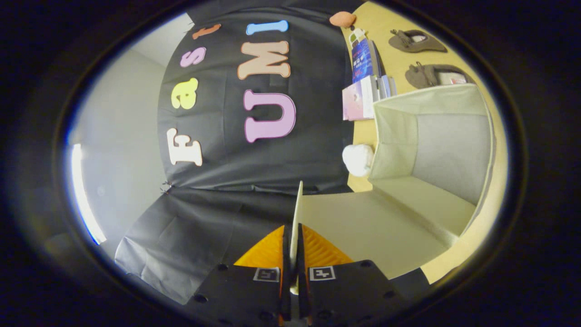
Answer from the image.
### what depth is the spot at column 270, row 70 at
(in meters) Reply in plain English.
The distance between the lens and the spot at column 270, row 70 is 0.62 m.

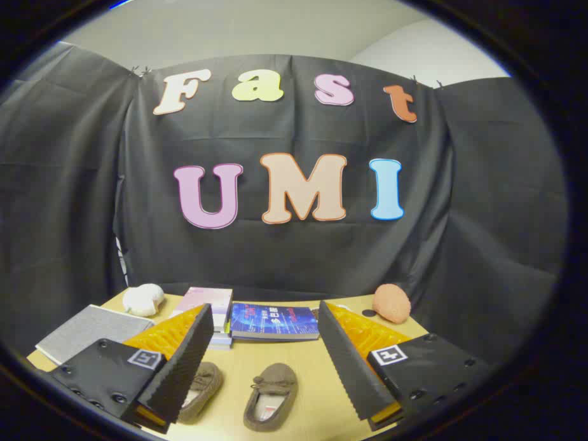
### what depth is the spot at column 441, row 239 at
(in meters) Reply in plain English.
The distance between the lens and the spot at column 441, row 239 is 0.90 m.

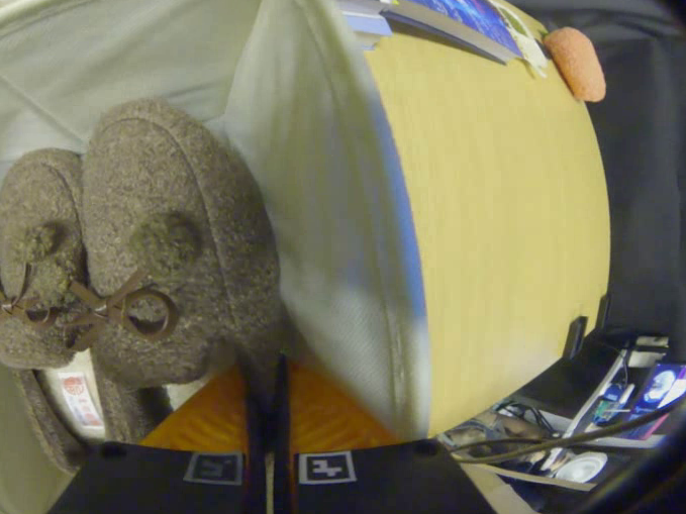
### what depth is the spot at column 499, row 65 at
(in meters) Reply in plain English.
The distance between the lens and the spot at column 499, row 65 is 0.36 m.

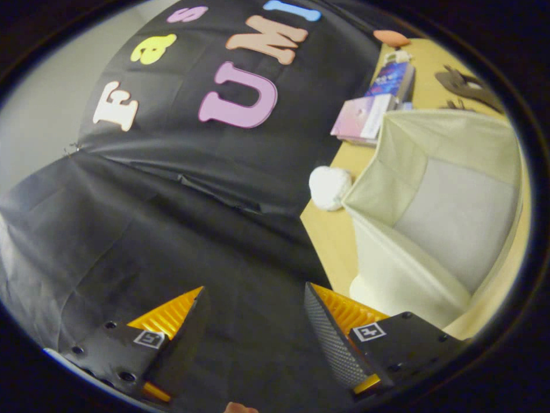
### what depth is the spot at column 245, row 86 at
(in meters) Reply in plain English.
The distance between the lens and the spot at column 245, row 86 is 0.59 m.

